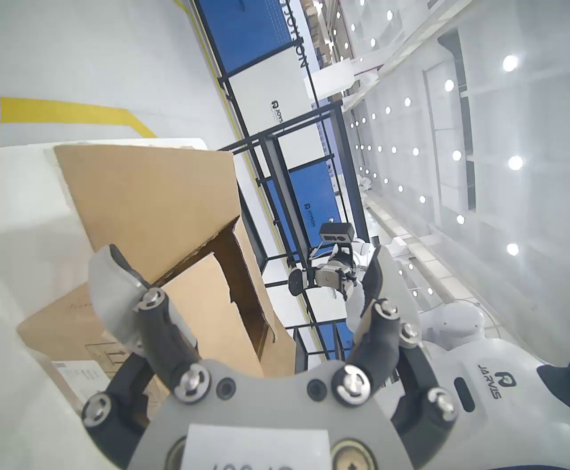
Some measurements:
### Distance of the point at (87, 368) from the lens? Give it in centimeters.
About 18.1cm.

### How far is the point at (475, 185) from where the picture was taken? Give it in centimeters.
About 369.9cm.

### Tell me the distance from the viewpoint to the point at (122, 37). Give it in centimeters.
125.2cm, roughly.

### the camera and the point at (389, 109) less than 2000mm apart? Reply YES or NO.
NO

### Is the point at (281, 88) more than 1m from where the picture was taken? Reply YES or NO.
YES

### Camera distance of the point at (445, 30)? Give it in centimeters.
Around 307.4cm.

